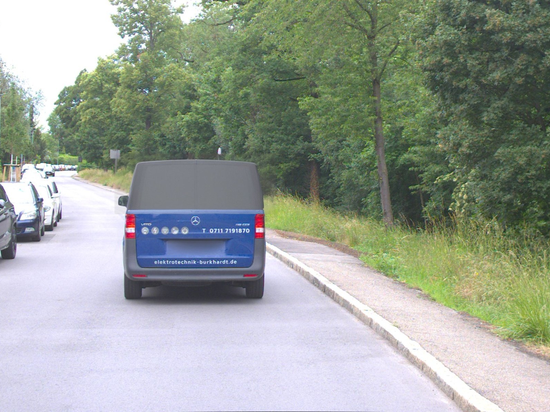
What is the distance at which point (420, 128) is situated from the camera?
43119 millimetres

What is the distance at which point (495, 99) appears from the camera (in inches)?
830

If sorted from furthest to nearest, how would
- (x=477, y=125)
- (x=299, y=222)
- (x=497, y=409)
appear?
(x=299, y=222) → (x=477, y=125) → (x=497, y=409)

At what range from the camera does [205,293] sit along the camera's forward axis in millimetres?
15249

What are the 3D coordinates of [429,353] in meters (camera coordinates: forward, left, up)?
(9.34, -1.22, -1.16)

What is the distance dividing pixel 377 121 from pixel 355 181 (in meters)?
18.1

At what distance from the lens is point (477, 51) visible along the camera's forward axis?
21.0 m

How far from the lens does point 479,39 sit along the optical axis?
68.4 ft

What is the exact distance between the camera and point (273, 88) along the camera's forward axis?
6911 centimetres

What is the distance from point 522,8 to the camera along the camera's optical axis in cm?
2067

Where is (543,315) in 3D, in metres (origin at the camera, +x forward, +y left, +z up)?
(11.57, -2.64, -1.07)

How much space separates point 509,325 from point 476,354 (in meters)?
2.52

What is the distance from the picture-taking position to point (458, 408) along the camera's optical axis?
7430mm

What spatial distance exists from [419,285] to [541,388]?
9.28 m

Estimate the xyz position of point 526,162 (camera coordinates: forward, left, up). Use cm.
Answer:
(2052, -439, 76)

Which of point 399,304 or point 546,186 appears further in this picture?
point 546,186

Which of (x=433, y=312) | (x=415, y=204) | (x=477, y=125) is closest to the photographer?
(x=433, y=312)

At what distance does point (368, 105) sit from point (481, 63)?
16118 millimetres

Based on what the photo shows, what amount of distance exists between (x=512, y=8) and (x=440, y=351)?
12.6 m

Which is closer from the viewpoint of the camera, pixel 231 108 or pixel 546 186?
pixel 546 186

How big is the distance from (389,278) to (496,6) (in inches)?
245

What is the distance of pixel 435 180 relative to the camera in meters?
40.9

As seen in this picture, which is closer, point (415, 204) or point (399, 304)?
point (399, 304)
